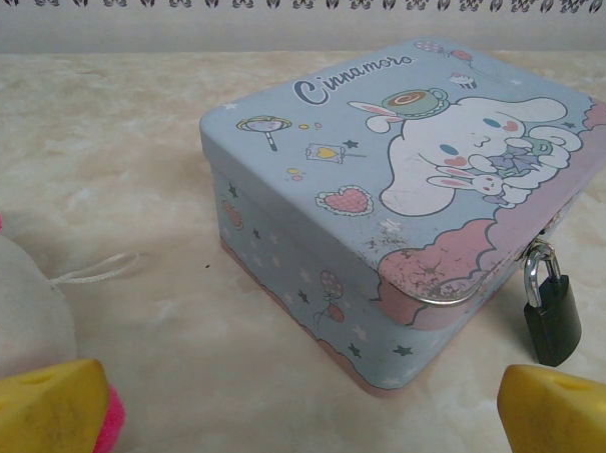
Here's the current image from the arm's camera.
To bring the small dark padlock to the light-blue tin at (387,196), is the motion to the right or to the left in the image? Left.
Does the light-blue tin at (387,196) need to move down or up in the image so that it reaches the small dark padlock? Down.
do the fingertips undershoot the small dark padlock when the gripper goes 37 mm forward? Yes.
